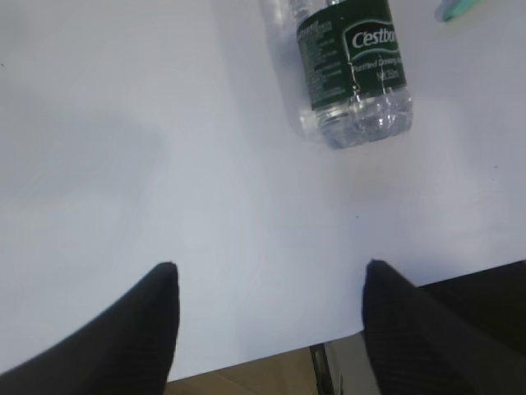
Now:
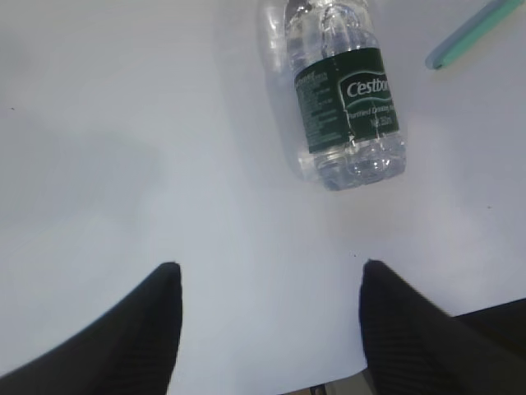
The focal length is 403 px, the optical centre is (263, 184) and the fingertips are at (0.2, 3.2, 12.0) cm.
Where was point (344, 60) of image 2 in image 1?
[350, 8]
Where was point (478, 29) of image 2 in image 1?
out of view
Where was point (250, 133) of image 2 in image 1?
[250, 90]
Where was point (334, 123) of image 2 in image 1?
[338, 77]
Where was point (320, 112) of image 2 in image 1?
[323, 65]
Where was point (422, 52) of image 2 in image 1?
[431, 2]
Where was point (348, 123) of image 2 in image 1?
[352, 77]
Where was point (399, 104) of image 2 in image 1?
[407, 60]
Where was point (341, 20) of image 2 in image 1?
out of view
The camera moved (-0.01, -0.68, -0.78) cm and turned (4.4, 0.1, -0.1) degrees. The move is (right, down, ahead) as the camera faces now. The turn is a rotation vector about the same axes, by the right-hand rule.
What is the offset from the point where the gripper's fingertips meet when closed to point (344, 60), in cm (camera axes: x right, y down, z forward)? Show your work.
Same point in image 1: (350, 8)
Lens distortion: small
Without the rotation = (350, 8) rotated by (-4.4, -0.1, 0.1) degrees = (347, 44)
Parallax in y = 44 - 60 = -16 px
Pixels from centre = 44 - 184 = -140 px
Depth = (focal length * move down - pixels from centre * move ahead) / parallax = (403 * (-0.68) - (-140) * (-0.78)) / (-16) = (-274.04 - 109.2) / (-16) = -383.24 / (-16) = 24.0 cm
Right of the camera = (x - centre x) * depth / focal length = (344 - 263) * 24.0 / 403 = 4.8 cm
Down from the camera = (y - centre y) * depth / focal length = (60 - 184) * 24.0 / 403 = -7.4 cm
Offset = (right, down, depth) - fingertips = (4.8, -7.4, 24.0) - (0.2, 3.2, 12.0) = (4.6, -10.6, 12.0) cm
Between the fingers? no
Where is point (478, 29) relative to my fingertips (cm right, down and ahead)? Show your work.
Same point in image 1: out of view, so can't triangulate
Depth by eye ≈ 29.2 cm
Right of the camera ≈ 15.4 cm
Down from the camera ≈ -11.1 cm
Offset = (right, down, depth) - fingertips = (15.4, -11.1, 29.2) - (0.2, 3.2, 12.0) = (15.2, -14.3, 17.2) cm
Between the fingers? no
